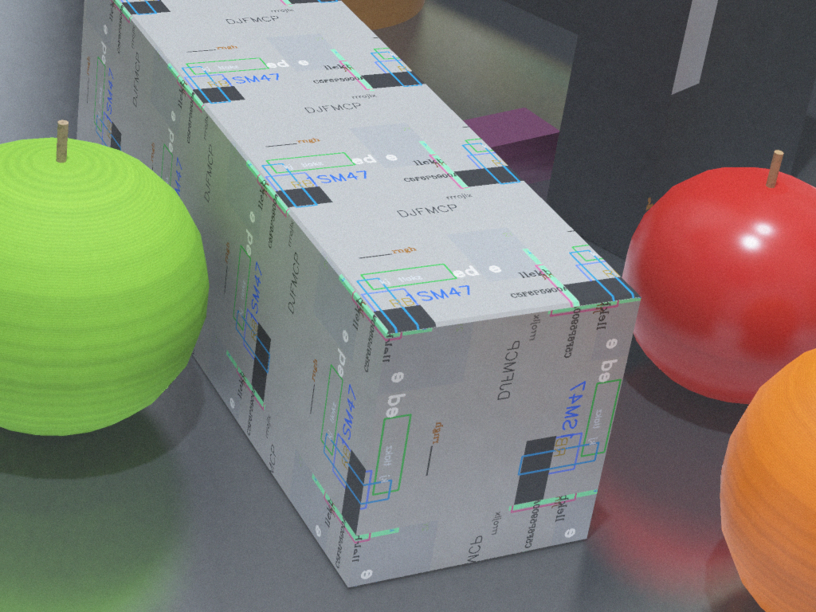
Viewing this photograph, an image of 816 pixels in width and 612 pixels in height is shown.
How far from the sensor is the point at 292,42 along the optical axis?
55.8 centimetres

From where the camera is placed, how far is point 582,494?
19.37 inches

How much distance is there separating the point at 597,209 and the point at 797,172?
103mm

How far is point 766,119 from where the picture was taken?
25.64 inches

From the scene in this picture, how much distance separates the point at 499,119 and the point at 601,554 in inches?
8.03

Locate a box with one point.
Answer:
(369, 281)

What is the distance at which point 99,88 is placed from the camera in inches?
23.26

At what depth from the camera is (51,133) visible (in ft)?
2.125

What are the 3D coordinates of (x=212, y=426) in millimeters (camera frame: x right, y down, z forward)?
(-50, 31, 522)

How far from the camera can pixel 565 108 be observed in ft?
2.045

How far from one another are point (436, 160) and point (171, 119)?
7.8 centimetres

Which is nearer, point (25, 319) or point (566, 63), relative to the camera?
point (25, 319)

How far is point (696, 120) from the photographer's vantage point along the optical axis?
614 millimetres

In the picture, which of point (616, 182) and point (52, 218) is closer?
point (52, 218)

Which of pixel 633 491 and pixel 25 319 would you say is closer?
pixel 25 319

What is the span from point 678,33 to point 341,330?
0.590 ft

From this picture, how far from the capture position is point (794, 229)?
0.532m

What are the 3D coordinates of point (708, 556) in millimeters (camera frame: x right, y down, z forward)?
(75, 62, 503)
